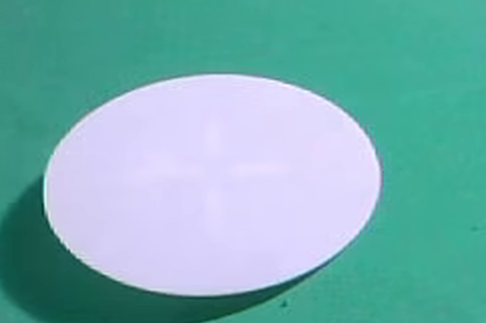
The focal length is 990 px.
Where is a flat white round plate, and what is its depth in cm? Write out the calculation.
Pixel: (215, 181)
Edges: (45, 185), (380, 185)
Apparent span = 380 − 45 = 335 px
Actual span ≈ 11.9 cm
Distance = focal length × actual span / apparent span = 990 × 11.9 / 335 = 35.2 cm
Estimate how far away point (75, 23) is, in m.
0.470
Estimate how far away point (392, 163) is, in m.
0.357
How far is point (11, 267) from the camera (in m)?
0.340
